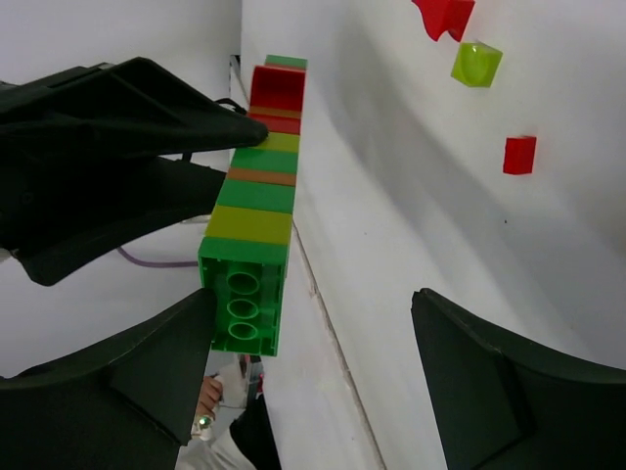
the long green brick @ (296, 63) fingertip range ... 17 centimeters
the green curved brick @ (476, 63) fingertip range ... 13 centimeters
the yellow-green brick @ (231, 222) fingertip range ... 4 centimeters
